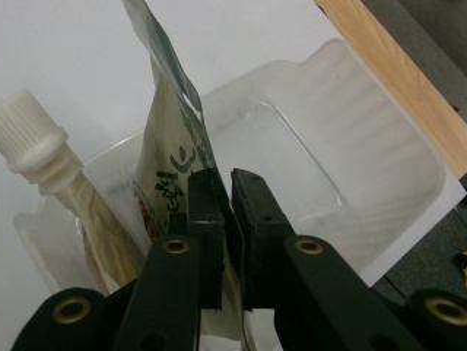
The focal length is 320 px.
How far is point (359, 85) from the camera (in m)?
0.226
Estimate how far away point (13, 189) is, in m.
0.234
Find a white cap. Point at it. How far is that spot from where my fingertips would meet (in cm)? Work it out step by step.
Where the fingertips would meet: at (220, 193), depth ~ 11.2 cm
White cap: at (18, 127), depth ~ 8.1 cm
Forward = object depth - fingertip depth = 8.1 - 11.2 = -3.1 cm
Right of the fingertips ~ -5.4 cm
Down from the fingertips ~ -1.9 cm
Straight-line distance = sqrt(forward**2 + right**2 + down**2) = sqrt((-3.1)**2 + (-5.4)**2 + (-1.9)**2) = 6.5 cm
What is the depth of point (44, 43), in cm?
27.5
